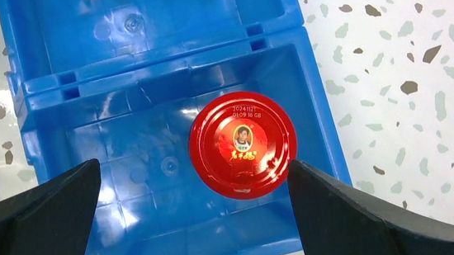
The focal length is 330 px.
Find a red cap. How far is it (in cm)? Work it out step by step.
Position in the image: (242, 146)
Endpoints: (221, 194), (263, 95)
Apparent size = sqrt((263 - 221)^2 + (194 - 95)^2) = 108 px
Actual size: about 6.5 cm
Depth = focal length * actual size / apparent size = 330 * 6.5 / 108 = 19.9 cm
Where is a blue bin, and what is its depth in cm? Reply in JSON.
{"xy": [134, 24], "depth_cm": 33.6}
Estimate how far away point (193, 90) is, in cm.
30.1
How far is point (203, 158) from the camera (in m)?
0.195
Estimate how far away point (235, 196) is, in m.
0.197
